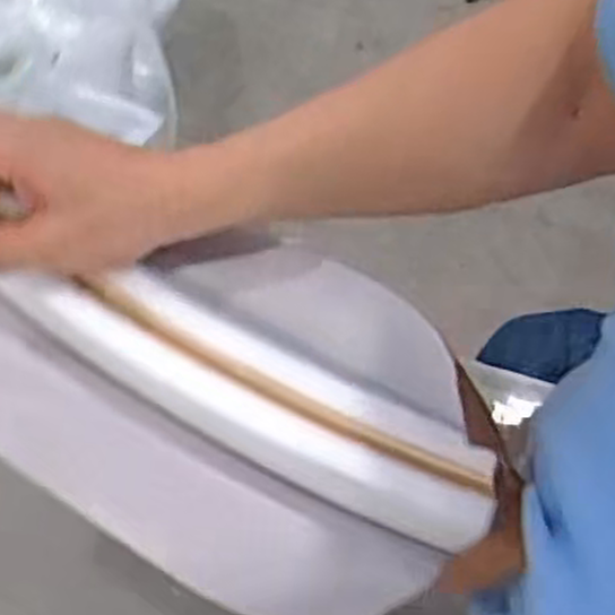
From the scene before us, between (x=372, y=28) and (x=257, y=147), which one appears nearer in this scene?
(x=257, y=147)

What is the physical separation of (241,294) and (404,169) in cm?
10.8

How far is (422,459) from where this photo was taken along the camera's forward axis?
47.1 cm

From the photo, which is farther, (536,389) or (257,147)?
(536,389)

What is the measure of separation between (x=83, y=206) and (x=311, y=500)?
201 mm

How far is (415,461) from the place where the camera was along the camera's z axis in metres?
0.47

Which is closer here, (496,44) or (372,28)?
(496,44)

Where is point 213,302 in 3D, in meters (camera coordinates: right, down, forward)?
(-0.053, -0.002, 0.501)

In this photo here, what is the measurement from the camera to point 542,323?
0.77 metres

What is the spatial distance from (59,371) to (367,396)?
177mm

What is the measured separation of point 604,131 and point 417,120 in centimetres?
9.1

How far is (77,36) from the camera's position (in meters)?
1.29

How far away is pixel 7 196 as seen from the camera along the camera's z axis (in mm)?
492

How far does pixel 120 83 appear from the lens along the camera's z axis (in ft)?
4.18

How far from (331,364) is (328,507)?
0.261 ft

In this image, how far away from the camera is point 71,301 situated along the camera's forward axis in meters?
0.49

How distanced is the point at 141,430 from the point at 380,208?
0.18 m

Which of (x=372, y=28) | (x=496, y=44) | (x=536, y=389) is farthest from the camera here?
(x=372, y=28)

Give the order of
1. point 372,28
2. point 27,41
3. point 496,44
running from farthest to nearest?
point 372,28 → point 27,41 → point 496,44

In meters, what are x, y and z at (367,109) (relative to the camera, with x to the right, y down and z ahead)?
(0.028, -0.099, 0.471)

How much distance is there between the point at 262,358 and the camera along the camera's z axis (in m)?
0.49

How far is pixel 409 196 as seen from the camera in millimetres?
497

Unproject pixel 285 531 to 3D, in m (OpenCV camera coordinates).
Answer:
(-0.013, 0.123, 0.489)
